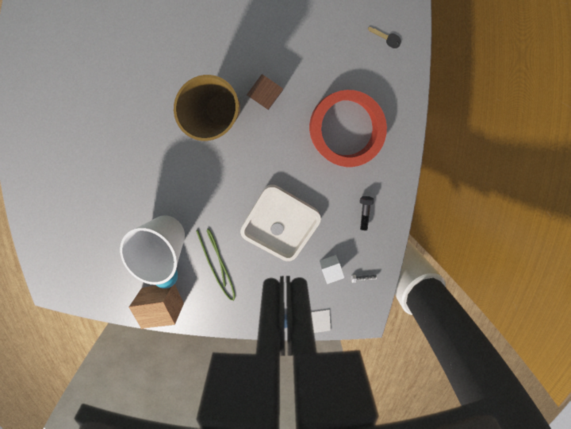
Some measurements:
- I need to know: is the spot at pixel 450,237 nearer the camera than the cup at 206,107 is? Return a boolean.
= false
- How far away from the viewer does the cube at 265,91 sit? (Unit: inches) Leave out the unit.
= 13.1
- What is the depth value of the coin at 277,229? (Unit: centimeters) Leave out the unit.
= 42.4
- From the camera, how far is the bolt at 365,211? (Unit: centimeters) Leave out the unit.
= 40.8
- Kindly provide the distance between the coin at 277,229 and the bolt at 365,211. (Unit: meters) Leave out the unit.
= 0.131
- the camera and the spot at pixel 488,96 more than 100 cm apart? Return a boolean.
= false
